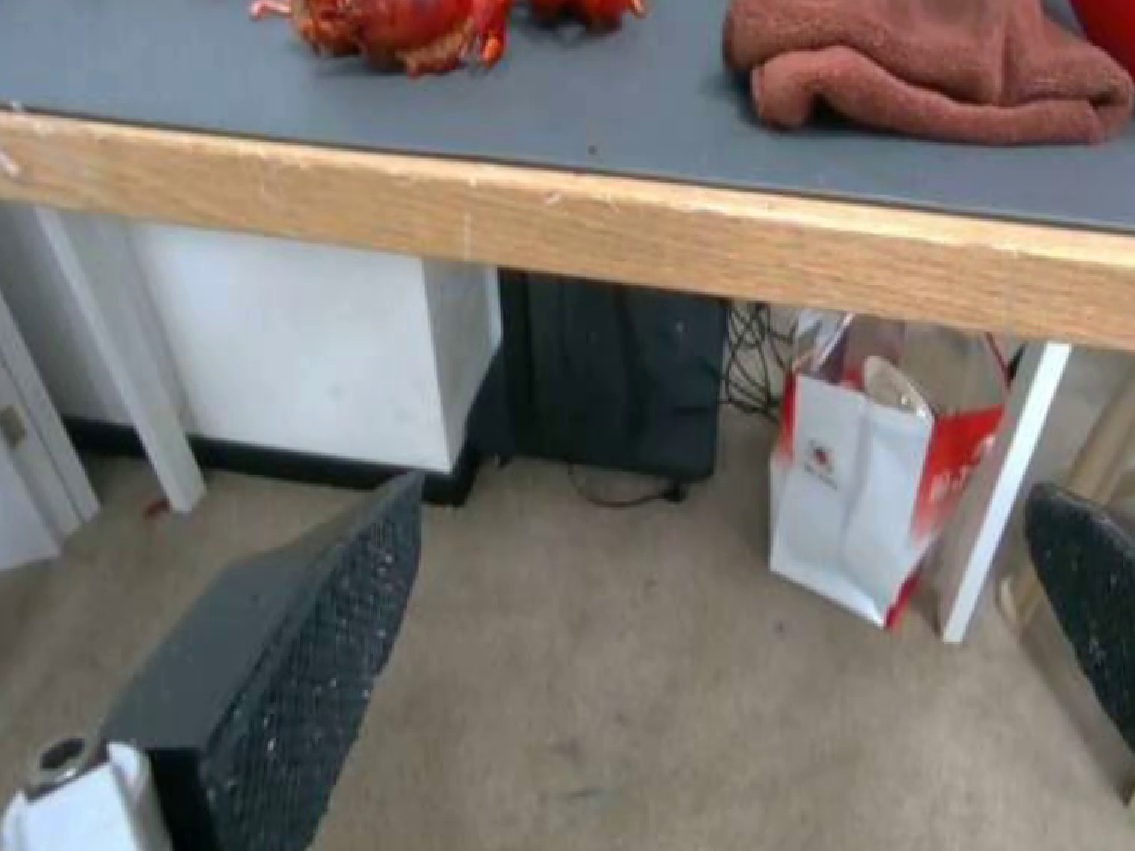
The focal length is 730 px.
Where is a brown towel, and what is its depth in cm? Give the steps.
Location: (923, 36)
Opposite edges: (727, 18), (1099, 49)
Size in the image = sqrt((1099 - 727)^2 + (49 - 18)^2) = 373 px
Physical size ≈ 13.3 cm
Distance = focal length * physical size / size in the image = 730 * 13.3 / 373 = 26.0 cm
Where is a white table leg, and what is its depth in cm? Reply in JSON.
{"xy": [994, 491], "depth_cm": 102.2}
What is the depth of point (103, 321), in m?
1.073
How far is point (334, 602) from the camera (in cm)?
8.6
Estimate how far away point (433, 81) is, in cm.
26.3
